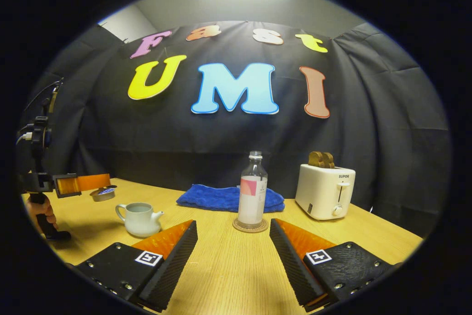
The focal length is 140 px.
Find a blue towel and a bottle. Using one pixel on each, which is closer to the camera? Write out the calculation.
Blue towel: at (208, 198), depth: about 45.9 cm
Bottle: at (255, 176), depth: about 29.5 cm
Compare the depths: 29.5 < 45.9
Closer: bottle
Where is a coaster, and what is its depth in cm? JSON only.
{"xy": [262, 226], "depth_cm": 31.9}
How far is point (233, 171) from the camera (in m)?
0.565
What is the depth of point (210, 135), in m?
0.555
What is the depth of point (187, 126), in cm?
55.3
